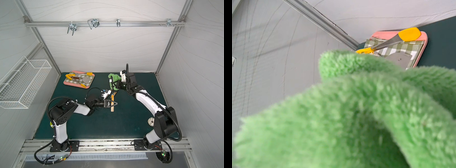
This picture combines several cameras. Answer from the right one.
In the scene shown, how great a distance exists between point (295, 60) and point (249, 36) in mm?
139

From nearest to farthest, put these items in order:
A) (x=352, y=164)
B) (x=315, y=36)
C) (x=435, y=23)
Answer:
1. (x=352, y=164)
2. (x=435, y=23)
3. (x=315, y=36)

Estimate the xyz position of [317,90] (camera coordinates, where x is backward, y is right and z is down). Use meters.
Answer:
(-0.061, -0.008, 0.002)

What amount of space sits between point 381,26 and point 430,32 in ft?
0.69

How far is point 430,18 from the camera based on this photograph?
0.48 metres

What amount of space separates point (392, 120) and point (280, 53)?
707 mm

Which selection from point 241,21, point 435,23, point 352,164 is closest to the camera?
point 352,164

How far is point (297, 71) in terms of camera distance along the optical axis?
73.9 centimetres

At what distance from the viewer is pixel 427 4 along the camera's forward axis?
0.45 metres

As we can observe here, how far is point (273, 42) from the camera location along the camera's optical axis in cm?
70.7

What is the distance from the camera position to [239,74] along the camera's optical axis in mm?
663

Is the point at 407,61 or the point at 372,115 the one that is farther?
the point at 407,61

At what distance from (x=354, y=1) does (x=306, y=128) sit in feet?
1.95

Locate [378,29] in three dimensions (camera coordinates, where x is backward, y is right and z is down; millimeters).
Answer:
(-662, 133, -190)

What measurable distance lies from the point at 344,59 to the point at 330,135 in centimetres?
3.2

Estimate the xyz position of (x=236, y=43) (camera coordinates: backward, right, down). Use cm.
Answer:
(-66.3, -30.6, -10.6)

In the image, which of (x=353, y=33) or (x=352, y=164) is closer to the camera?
(x=352, y=164)

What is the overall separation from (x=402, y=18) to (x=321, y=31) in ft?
1.18

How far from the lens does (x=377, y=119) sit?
0.182 feet

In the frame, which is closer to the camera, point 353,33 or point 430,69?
point 430,69

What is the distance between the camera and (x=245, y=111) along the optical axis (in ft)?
2.17

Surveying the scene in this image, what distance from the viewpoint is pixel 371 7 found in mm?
575

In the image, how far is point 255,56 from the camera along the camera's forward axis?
0.68 m
